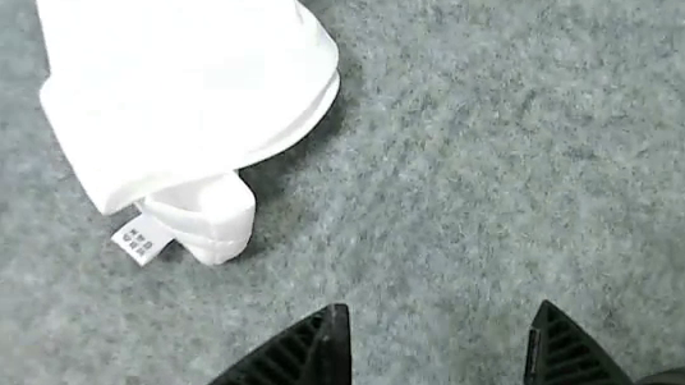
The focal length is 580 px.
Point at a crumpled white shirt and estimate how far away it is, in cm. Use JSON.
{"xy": [171, 54], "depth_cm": 18.2}
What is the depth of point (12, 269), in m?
0.195
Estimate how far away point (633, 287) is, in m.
0.196
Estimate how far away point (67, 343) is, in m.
0.192
